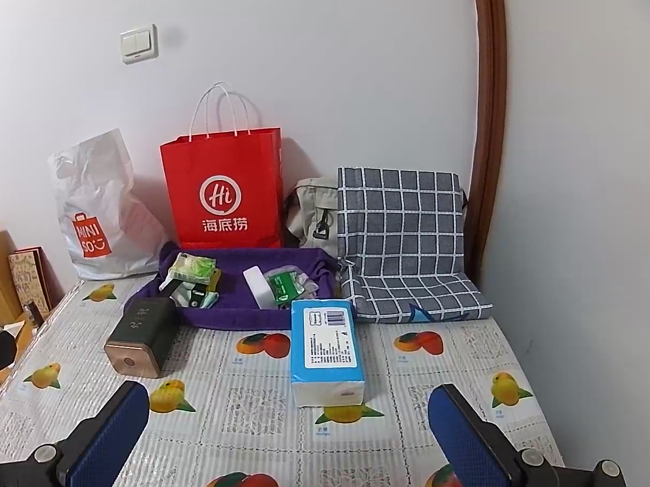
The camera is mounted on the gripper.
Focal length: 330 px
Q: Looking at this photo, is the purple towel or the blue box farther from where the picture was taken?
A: purple towel
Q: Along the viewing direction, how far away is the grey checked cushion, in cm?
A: 60
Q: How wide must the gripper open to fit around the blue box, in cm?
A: 9
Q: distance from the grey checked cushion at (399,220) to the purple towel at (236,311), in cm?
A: 35
